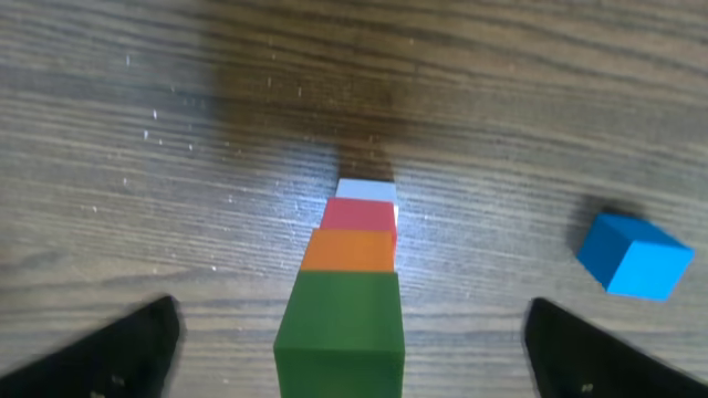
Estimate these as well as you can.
If this image is rotated 90 degrees clockwise, would the small blue plastic cube at (635, 259) end up above or below the gripper?
1. above
2. below
Answer: 2
If the small blue plastic cube at (635, 259) slides right in the image, does the sideways gap between it and the green cube at (340, 347) get smaller?
1. yes
2. no
Answer: 2
If a sensor reports each object's distance from the lens in meters, which reading would be higher, the green cube at (340, 347) or the small blue plastic cube at (635, 259)?
1. the small blue plastic cube
2. the green cube
Answer: 1
Flicking between left and right images of a stereo camera here, which would appear to jump more: the green cube at (340, 347) or the small blue plastic cube at (635, 259)?
1. the small blue plastic cube
2. the green cube
Answer: 2
